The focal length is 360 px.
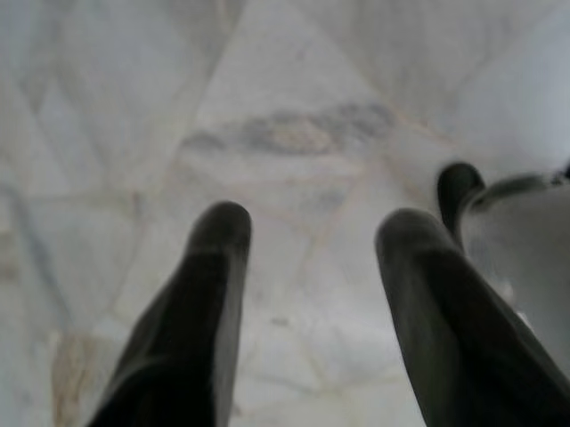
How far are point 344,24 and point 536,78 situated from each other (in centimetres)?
30.3

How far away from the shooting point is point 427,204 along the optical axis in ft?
1.947

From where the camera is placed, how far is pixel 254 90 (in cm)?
63.7

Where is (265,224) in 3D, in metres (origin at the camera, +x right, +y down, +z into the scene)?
(-0.036, 0.021, 0.666)

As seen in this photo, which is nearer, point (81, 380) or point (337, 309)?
point (337, 309)

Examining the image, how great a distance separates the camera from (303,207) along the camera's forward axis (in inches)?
25.36

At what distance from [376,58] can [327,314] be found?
1.472 ft

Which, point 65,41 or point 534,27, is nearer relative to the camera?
point 534,27

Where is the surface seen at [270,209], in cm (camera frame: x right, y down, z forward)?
(-2.8, -0.6, 65.9)

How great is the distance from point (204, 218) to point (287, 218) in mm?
549

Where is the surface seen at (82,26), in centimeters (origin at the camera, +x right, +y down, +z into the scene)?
(-44.6, -41.1, 79.6)

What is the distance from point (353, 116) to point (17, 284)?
0.868 m

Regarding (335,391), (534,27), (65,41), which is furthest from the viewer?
(65,41)

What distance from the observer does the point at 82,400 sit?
863 mm

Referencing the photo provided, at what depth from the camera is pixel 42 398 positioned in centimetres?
89.0

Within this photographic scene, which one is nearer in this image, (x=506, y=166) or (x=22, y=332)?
(x=506, y=166)

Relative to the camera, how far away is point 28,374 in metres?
0.891

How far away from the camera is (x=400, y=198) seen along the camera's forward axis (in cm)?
60.2

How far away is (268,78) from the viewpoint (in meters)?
0.628

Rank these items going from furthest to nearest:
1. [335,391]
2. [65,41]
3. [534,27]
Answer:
1. [65,41]
2. [335,391]
3. [534,27]

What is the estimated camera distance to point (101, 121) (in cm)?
77.1

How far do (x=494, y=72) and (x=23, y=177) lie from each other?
0.981 meters

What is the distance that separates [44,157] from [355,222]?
28.22 inches
